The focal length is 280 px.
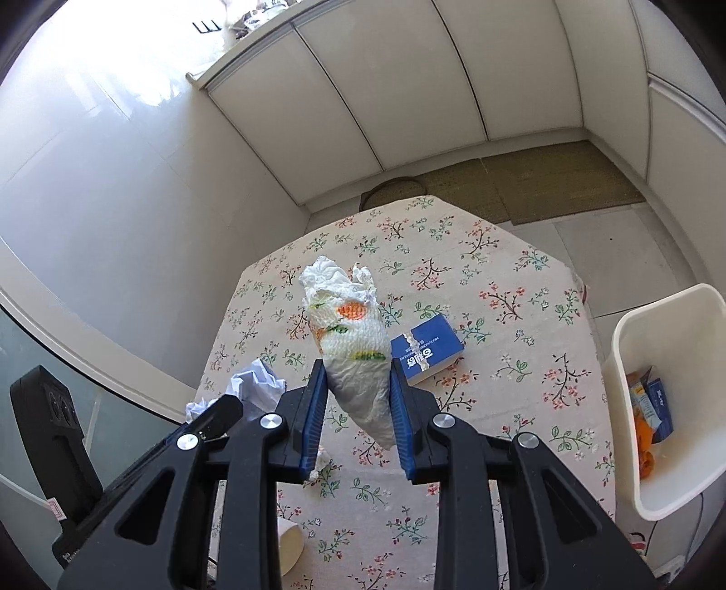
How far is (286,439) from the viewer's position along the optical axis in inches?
2.88

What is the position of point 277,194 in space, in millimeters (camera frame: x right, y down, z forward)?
(-312, -418, 1014)

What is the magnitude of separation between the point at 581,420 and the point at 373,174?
3.257 ft

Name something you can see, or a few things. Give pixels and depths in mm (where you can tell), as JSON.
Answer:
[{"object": "blue carton", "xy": [427, 350], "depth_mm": 281}, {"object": "white bin", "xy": [667, 495]}, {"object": "paper ball", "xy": [254, 386], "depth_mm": 184}, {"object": "small white cup", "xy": [291, 540]}]

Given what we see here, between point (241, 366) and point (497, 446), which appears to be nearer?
point (497, 446)

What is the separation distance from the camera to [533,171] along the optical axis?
0.71 meters

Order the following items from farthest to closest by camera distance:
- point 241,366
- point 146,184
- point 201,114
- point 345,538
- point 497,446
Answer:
point 201,114 → point 146,184 → point 241,366 → point 345,538 → point 497,446

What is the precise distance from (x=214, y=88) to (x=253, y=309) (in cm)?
84.0

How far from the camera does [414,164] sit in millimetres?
930

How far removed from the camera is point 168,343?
21.63 inches

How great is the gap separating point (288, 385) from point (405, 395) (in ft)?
1.01

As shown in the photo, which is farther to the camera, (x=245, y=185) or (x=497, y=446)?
(x=245, y=185)

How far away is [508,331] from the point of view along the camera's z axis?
263 millimetres

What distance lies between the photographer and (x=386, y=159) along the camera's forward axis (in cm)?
91.1

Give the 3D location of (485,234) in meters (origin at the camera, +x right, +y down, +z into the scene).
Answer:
(0.179, -0.092, 0.355)

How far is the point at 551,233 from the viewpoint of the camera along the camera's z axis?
0.58 m

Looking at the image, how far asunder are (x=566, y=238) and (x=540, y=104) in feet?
1.64

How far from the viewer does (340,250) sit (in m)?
0.46
